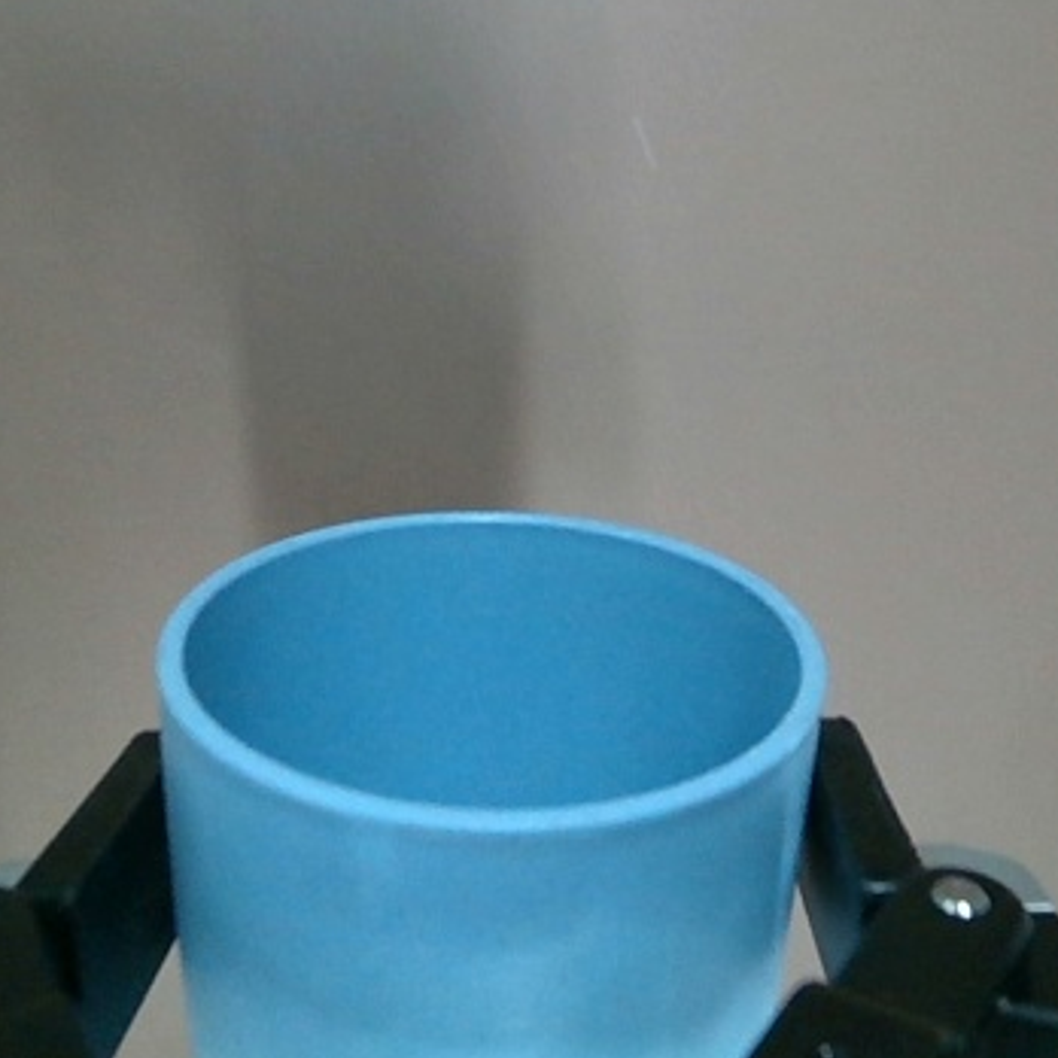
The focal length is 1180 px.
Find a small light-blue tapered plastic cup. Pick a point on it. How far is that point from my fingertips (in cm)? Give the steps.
Where the fingertips would meet: pixel (498, 782), depth: about 16.4 cm
Small light-blue tapered plastic cup: pixel (490, 752), depth: about 18.1 cm
Ahead = object depth - fingertip depth = 18.1 - 16.4 = 1.7 cm
Right of the fingertips: about -0.2 cm
Down from the fingertips: about 0.1 cm
Distance = sqrt(ahead^2 + right^2 + down^2) = sqrt(1.7^2 + (-0.2)^2 + 0.1^2) = 1.7 cm
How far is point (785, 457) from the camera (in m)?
0.331
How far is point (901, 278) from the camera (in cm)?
33.6
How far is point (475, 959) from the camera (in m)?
0.112
